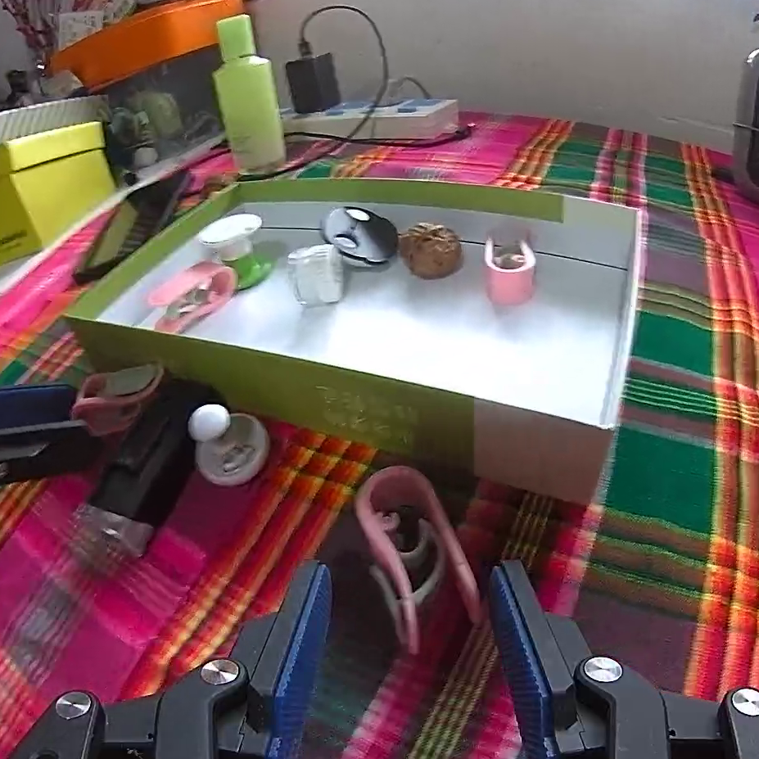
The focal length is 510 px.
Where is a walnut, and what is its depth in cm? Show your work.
Location: (429, 248)
Endpoints: (399, 251), (461, 251)
Size in pixels = 461 - 399 = 62 px
Actual size ≈ 2.8 cm
Distance = focal length × actual size / size in pixels = 510 × 2.8 / 62 = 23.0 cm
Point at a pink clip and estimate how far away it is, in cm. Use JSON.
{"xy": [196, 292], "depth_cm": 22.9}
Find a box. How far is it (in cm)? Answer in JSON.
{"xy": [460, 370], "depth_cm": 19.0}
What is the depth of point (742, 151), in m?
0.265
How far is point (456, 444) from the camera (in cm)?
14.7
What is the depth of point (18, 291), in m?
0.335
